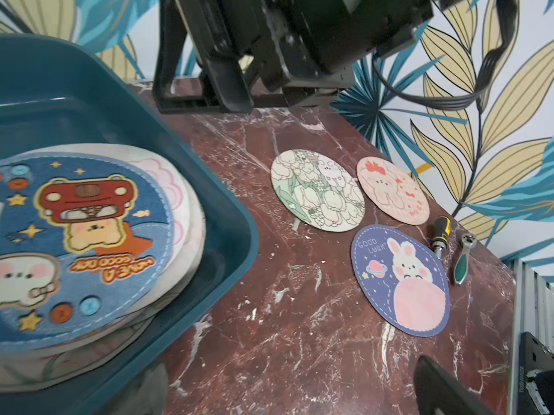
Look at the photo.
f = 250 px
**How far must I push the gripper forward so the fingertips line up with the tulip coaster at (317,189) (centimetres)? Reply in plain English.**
35.5 centimetres from the fingertips.

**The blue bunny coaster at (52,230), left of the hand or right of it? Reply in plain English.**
My answer: left.

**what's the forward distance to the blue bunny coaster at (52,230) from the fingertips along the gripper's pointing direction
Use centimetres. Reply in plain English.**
Looks like 13.0 centimetres.

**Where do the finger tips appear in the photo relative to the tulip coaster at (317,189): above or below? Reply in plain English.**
The finger tips appear below the tulip coaster at (317,189) in the photo.

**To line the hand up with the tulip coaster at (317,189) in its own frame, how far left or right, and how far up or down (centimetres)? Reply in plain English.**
Go 4.8 centimetres to the right and 6.2 centimetres down.

